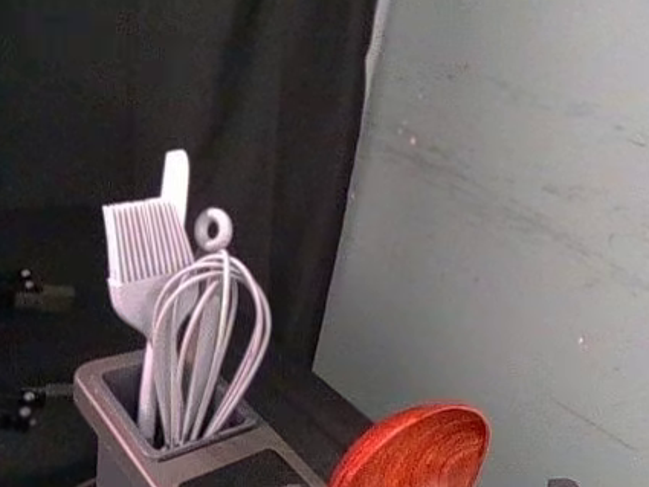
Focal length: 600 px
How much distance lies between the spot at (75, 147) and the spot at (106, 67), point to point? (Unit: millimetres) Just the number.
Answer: 107
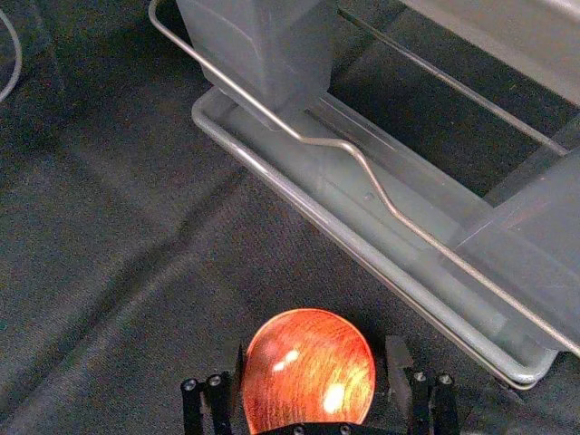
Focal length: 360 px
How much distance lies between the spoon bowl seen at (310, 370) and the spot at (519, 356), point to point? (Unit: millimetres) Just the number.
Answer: 101
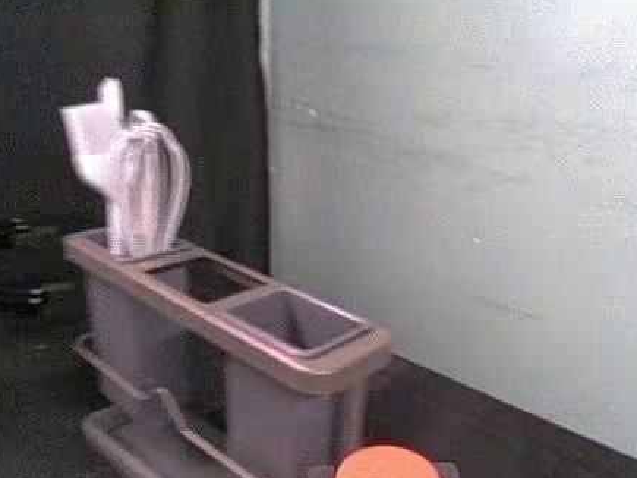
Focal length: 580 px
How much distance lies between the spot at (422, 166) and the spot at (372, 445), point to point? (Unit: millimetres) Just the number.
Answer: 491
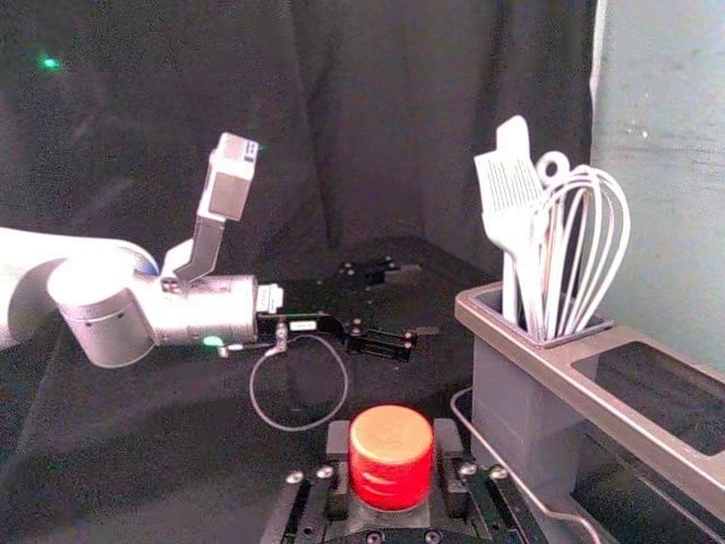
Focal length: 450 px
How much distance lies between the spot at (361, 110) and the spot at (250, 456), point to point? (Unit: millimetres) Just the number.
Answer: 576
